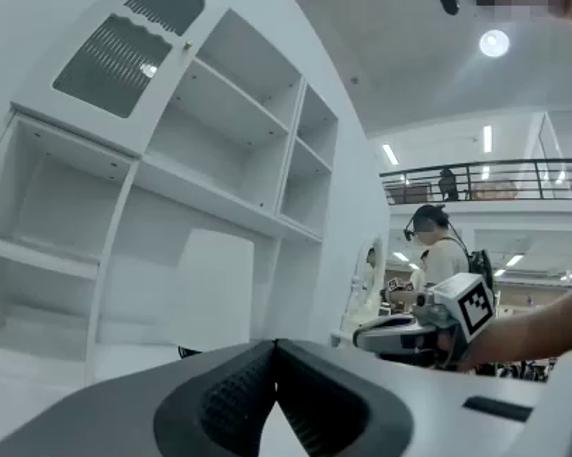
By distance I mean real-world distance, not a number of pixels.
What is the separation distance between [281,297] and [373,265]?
4.264ft

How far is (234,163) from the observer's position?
0.836 meters

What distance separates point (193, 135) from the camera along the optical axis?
707 millimetres

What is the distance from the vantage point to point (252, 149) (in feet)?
2.797

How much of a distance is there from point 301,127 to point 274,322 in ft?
3.270

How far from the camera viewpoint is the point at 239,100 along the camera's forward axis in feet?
1.993

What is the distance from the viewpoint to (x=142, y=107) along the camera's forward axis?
0.373m

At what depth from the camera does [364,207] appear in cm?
181.3

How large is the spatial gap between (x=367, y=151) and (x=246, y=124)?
160.9cm

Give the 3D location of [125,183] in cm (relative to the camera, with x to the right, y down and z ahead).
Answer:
(-32.8, -9.8, 37.1)

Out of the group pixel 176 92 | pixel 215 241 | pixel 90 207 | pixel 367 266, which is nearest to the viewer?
pixel 215 241

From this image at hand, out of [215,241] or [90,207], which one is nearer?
[215,241]

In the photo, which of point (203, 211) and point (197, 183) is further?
point (203, 211)

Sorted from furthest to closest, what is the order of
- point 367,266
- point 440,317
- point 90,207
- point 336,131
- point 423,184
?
point 423,184 → point 367,266 → point 336,131 → point 90,207 → point 440,317

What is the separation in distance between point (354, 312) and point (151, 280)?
146.2cm

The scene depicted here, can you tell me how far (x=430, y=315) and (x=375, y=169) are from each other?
216.1 cm

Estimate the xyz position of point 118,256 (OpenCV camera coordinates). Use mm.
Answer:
(-502, 78, 530)

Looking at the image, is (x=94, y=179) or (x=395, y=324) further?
(x=94, y=179)

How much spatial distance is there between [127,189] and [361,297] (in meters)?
1.729

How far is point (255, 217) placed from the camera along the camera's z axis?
0.692 meters

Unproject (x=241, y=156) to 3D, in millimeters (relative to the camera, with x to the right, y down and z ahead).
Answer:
(-186, -303, 861)

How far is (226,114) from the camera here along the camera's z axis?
675 mm

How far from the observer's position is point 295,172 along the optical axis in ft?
3.245
